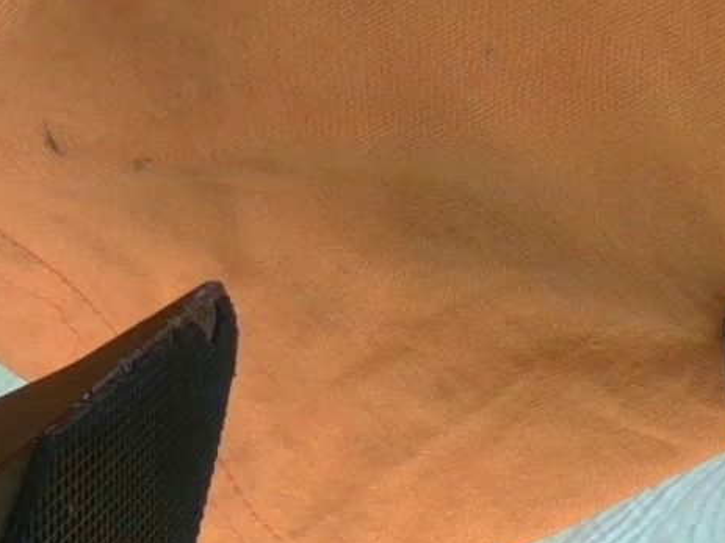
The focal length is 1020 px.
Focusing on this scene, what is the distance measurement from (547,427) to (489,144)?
5.3 cm

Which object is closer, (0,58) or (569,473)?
(0,58)

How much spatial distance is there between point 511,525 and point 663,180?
78 millimetres

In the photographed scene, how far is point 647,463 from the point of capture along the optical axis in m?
0.16

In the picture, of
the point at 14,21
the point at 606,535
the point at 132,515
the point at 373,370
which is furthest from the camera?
the point at 606,535

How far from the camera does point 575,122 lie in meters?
0.12

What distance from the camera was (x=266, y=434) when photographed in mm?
183

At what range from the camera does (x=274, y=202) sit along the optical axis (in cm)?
14.7

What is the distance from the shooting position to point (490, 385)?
159 millimetres

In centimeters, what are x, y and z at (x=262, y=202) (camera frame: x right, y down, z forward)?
(-1.4, -1.0, 14.8)

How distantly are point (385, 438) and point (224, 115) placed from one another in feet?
0.21

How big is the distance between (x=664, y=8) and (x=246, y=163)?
6.1cm

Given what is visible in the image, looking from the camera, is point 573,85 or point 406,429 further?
point 406,429

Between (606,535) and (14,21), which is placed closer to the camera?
(14,21)

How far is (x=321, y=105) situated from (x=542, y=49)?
0.098 ft

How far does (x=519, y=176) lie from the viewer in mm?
132

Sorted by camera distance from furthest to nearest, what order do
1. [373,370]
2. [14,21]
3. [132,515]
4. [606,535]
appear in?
1. [606,535]
2. [373,370]
3. [14,21]
4. [132,515]

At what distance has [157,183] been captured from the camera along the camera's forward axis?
0.15 metres

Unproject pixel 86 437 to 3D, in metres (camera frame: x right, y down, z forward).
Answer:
(-0.025, 0.015, 0.100)

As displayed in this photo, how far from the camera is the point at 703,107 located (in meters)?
0.12

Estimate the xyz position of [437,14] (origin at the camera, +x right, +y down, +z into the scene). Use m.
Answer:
(0.009, -0.031, 0.121)

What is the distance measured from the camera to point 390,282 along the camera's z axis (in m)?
0.15
